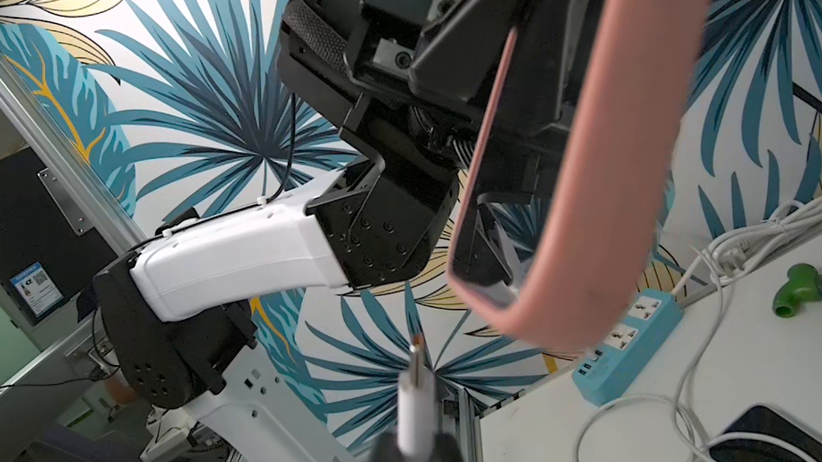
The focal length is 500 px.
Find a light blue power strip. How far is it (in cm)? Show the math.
Pixel: (615, 360)
Edge pixels: (585, 399), (667, 293)
Size in pixels = sqrt((667 - 585)**2 + (399 - 293)**2) = 134 px
Real size ~ 16.5 cm
Distance = focal length * real size / size in pixels = 500 * 16.5 / 134 = 61.6 cm
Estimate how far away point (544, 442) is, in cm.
61.3
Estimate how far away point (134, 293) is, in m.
0.385
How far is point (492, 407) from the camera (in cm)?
74.4
